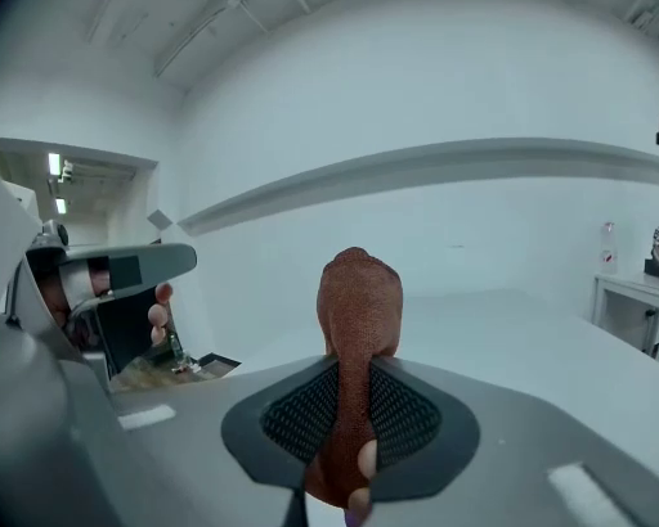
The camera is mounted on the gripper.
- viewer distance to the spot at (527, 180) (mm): 614
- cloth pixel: (357, 323)
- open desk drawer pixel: not in frame
